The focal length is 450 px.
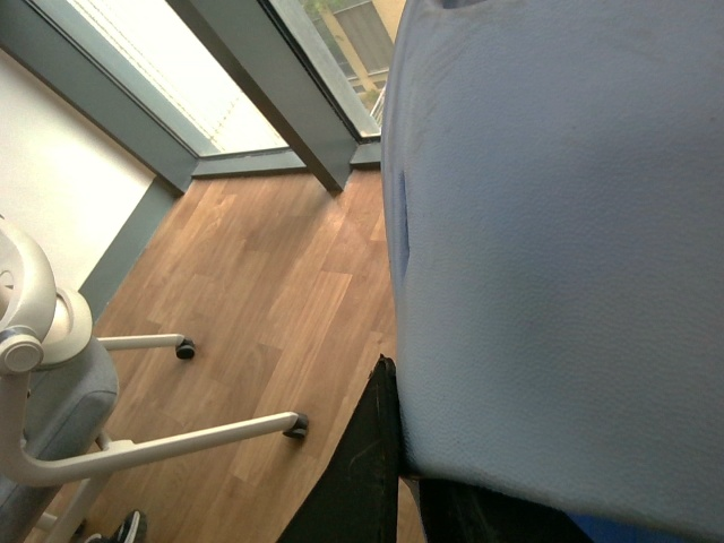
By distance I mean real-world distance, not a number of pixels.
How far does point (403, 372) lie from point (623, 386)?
0.034 m

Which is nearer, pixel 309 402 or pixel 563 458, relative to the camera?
pixel 563 458

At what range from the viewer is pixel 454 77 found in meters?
0.075

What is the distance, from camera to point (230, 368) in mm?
1085

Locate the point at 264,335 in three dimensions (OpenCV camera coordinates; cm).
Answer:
(-23.3, 14.0, 108.8)

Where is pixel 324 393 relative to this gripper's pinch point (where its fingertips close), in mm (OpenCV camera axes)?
(-84, 216, 822)

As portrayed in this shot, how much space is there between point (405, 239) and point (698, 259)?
4.4 centimetres

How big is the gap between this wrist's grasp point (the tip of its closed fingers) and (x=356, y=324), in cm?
88.2

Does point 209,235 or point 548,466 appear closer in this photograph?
point 548,466

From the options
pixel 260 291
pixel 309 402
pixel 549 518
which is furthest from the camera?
pixel 260 291

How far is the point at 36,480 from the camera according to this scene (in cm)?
53.1

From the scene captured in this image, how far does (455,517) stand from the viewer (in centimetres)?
6.1

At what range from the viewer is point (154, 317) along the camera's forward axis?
1.363 meters

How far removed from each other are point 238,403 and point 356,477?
1.021m

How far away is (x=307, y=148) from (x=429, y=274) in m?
1.155

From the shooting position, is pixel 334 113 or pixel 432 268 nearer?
pixel 432 268

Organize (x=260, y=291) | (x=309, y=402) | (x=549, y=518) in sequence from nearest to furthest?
(x=549, y=518)
(x=309, y=402)
(x=260, y=291)

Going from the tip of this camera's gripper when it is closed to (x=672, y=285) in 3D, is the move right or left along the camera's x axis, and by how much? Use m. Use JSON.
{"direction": "right", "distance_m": 0.034}

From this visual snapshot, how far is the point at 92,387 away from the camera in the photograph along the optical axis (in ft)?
2.079

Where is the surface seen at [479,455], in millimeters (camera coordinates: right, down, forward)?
(17, 26, 66)

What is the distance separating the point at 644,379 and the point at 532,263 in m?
0.022

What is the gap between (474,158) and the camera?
2.76 inches

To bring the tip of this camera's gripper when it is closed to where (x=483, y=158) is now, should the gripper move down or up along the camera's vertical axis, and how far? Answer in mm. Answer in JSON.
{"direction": "up", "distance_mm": 40}

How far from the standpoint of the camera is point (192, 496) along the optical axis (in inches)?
37.38

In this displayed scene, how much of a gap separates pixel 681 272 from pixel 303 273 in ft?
3.582

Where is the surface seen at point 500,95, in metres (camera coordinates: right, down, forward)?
(0.022, -0.028, 0.069)

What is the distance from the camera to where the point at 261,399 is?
0.978 metres
